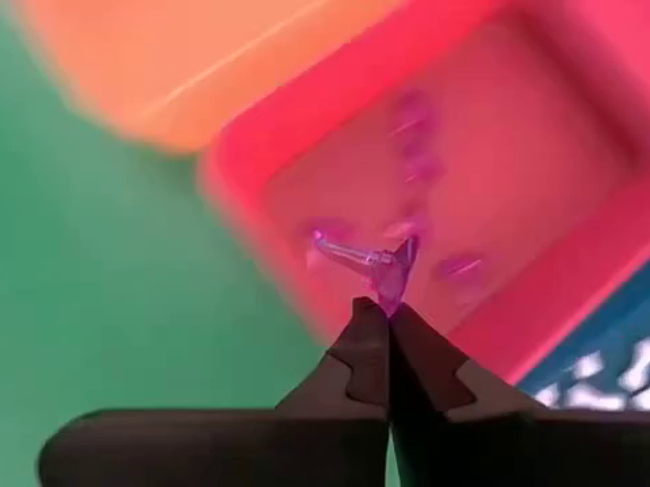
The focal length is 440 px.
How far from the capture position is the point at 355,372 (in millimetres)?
68

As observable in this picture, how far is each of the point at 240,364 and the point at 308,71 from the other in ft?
0.429

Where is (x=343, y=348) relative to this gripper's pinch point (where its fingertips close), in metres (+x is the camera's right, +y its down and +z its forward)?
(-0.011, 0.000, -0.031)

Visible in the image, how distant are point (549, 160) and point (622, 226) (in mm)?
57

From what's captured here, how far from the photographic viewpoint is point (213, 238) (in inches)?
8.28

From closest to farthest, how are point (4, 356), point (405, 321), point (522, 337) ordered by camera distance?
point (405, 321)
point (522, 337)
point (4, 356)

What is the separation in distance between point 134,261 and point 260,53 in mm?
112

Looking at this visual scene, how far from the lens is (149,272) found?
0.676 feet

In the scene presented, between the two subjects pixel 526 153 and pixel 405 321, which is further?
pixel 526 153

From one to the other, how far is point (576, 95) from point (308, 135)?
0.141 meters

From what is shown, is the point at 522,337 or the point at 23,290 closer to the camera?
the point at 522,337

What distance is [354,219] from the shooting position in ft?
0.697

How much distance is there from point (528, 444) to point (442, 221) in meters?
0.186

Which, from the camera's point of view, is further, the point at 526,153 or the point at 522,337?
the point at 526,153

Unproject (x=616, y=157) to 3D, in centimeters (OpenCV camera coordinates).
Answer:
(15.1, -4.4, 22.0)

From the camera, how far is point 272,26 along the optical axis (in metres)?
0.153

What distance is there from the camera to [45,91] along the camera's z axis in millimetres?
213

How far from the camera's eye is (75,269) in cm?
20.4

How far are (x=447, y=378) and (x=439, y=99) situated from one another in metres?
0.186

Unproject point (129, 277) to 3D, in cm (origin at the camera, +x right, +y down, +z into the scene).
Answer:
(-9.0, 1.6, 20.5)

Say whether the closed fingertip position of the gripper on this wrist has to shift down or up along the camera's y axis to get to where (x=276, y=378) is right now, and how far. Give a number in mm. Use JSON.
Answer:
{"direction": "down", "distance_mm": 43}

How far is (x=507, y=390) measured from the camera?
0.204 feet

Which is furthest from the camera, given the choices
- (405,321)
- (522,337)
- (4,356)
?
(4,356)

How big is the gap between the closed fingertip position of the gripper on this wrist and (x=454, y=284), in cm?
11.5

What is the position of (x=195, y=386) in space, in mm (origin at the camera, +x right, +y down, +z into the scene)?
(-58, 65, 201)

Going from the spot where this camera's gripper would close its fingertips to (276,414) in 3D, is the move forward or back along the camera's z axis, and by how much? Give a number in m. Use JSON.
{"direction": "back", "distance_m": 0.073}

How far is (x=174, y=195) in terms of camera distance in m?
0.211
